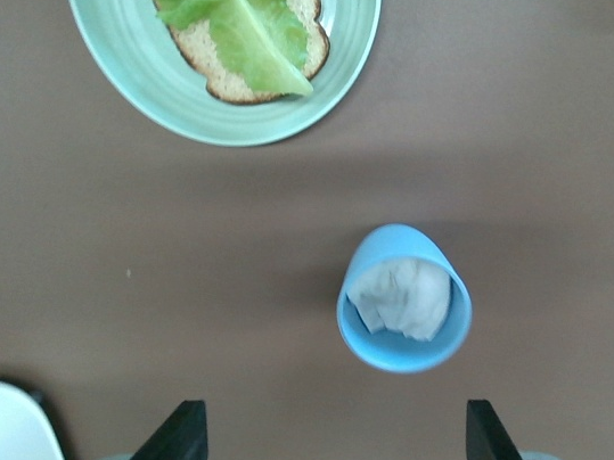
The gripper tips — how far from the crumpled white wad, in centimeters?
13.8
